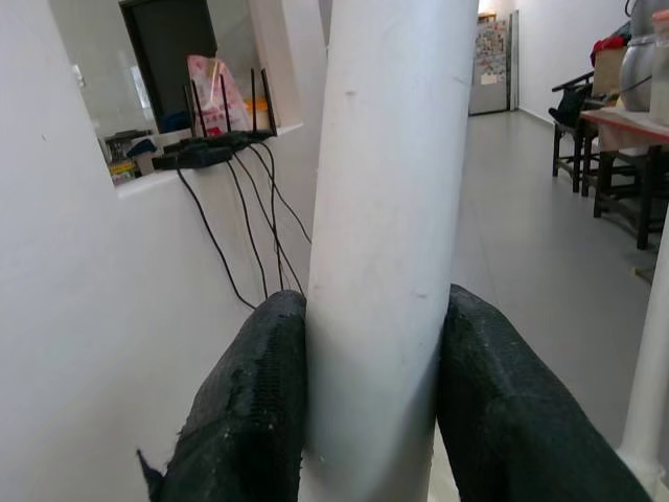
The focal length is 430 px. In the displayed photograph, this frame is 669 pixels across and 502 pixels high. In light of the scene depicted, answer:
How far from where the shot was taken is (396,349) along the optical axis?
0.247 feet

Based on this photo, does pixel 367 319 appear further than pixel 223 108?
No

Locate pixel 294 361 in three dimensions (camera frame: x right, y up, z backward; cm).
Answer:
(-0.8, -1.9, -7.3)

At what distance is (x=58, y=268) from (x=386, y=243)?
0.66m

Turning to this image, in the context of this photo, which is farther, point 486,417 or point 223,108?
point 223,108

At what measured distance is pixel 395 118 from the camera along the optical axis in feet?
0.24

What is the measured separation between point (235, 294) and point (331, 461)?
970 millimetres

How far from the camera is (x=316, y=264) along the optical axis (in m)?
0.08

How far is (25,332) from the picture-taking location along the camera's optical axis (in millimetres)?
550

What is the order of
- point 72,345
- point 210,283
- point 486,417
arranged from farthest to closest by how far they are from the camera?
point 210,283 → point 72,345 → point 486,417

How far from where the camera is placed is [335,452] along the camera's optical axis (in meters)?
0.08

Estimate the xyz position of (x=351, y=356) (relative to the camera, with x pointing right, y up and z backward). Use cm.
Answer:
(0.2, -1.9, -7.7)

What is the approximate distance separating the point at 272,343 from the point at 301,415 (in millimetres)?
13

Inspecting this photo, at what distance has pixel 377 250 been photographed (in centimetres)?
7.5

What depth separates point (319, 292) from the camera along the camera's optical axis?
0.08 metres

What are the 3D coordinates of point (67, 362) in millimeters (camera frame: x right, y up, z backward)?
(-386, -157, -601)

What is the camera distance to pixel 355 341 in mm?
77

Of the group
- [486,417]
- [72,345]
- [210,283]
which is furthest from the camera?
[210,283]

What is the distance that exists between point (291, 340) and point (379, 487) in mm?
33

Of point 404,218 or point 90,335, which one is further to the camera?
point 90,335

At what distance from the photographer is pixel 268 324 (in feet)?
0.27

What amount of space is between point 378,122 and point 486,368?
0.04m

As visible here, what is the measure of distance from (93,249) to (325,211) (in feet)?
2.26
